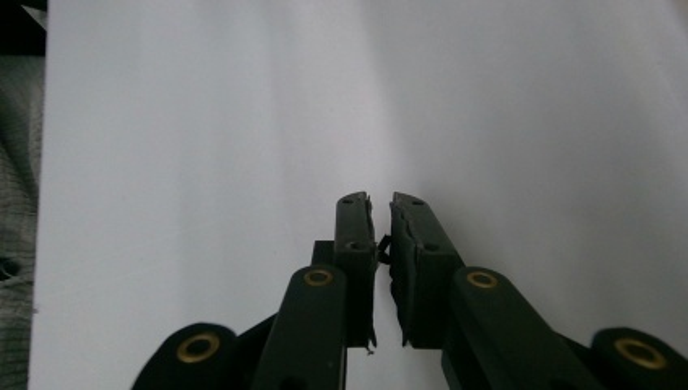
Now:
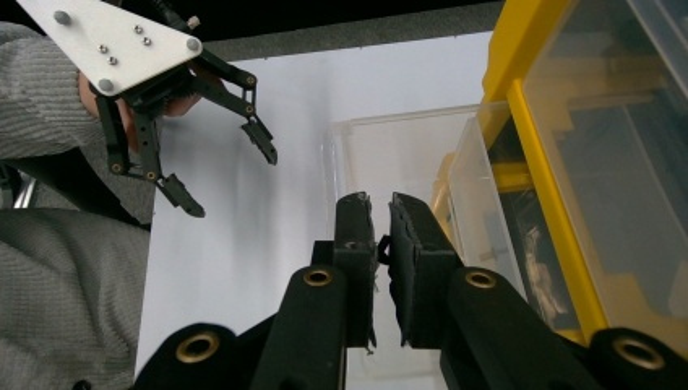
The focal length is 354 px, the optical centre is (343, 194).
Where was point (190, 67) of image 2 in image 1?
out of view
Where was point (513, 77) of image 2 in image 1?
out of view
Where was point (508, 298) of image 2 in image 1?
on the gripper
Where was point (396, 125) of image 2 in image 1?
out of view
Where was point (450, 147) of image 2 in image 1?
out of view
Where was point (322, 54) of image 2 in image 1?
out of view
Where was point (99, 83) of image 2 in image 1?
out of view
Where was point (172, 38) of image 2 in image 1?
out of view
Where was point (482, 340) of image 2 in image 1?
on the gripper
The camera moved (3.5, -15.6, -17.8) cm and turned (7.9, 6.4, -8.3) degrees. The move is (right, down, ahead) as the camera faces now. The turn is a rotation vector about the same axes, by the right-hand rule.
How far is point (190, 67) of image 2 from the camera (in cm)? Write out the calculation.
Same point in image 1: out of view, so can't triangulate
Estimated depth ≈ 26.4 cm
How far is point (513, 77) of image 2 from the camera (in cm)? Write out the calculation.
Same point in image 1: out of view, so can't triangulate
Estimated depth ≈ 16.2 cm
